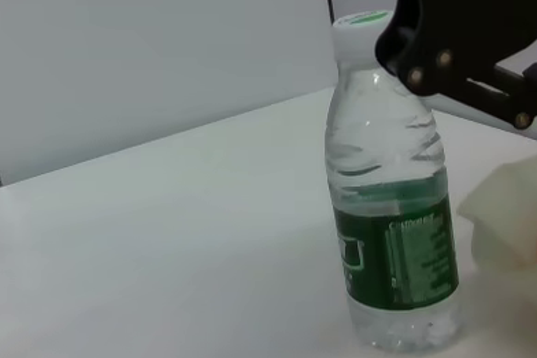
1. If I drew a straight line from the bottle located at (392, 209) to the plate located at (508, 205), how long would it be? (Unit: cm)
That's roughly 10.9 cm.
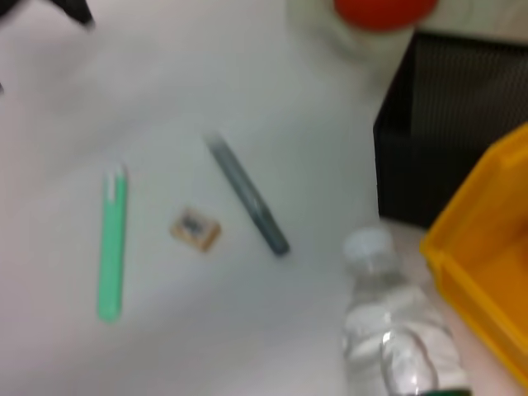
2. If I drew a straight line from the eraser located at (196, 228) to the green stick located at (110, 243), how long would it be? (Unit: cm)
That's roughly 6.7 cm.
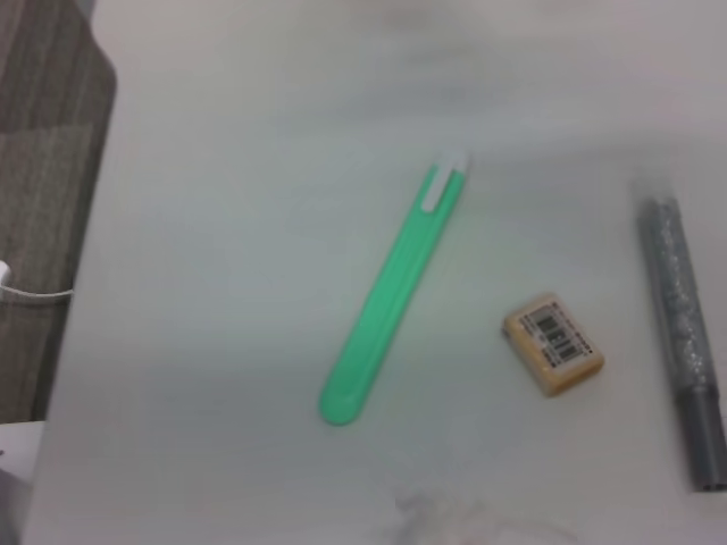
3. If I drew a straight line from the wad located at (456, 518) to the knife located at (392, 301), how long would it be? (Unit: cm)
That's roughly 8.2 cm.
